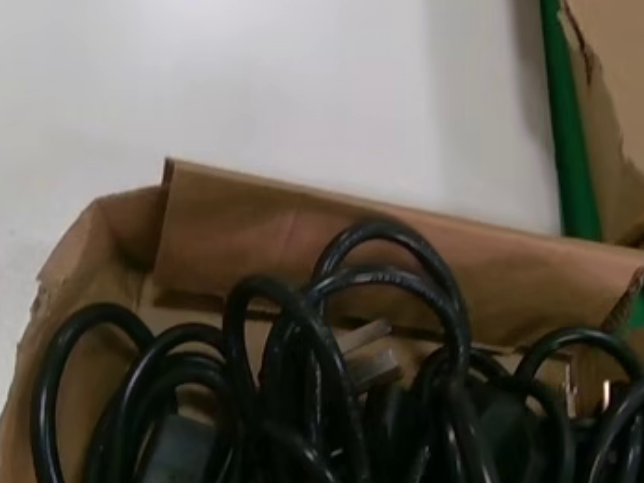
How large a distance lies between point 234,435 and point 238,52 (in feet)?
0.585

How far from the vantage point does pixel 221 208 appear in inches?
9.24

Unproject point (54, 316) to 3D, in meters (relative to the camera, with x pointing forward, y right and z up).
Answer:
(0.217, -0.081, -0.023)

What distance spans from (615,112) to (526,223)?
0.063 metres

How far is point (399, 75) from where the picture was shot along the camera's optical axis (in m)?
0.349

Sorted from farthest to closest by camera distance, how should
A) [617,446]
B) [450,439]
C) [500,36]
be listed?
[500,36]
[617,446]
[450,439]

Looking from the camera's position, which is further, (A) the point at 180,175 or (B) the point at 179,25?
(B) the point at 179,25

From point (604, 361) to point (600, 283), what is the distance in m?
0.029

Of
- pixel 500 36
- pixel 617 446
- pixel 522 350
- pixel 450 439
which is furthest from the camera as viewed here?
pixel 500 36

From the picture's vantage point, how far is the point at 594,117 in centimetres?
30.7

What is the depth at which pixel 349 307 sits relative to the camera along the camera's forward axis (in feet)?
0.889

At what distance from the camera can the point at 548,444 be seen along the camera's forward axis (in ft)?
0.757

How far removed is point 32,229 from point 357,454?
0.513ft

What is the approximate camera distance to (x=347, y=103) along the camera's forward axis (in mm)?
335

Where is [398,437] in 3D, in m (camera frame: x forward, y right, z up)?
(0.215, 0.023, -0.058)

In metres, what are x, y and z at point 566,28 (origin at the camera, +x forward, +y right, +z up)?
(0.319, 0.106, 0.092)

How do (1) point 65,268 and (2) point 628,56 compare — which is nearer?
(1) point 65,268

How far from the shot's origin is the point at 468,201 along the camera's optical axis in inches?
12.84

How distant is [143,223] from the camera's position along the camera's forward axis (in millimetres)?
244

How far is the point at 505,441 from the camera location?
0.758 feet

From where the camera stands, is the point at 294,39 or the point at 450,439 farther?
the point at 294,39

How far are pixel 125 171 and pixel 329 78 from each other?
0.344 feet

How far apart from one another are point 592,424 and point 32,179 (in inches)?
8.81
